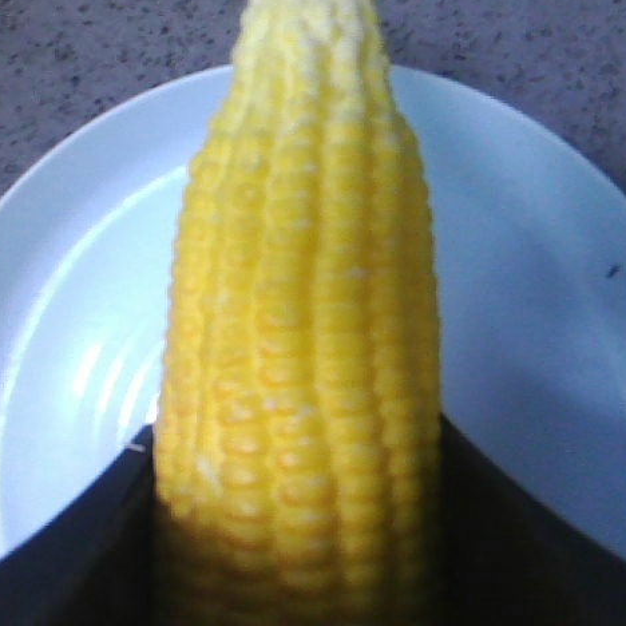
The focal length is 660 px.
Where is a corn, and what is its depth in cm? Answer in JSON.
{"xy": [297, 432], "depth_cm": 8.1}
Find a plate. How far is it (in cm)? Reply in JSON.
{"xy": [579, 344], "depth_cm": 15.1}
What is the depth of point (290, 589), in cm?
7.7
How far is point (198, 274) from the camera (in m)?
0.092
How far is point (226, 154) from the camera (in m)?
0.095
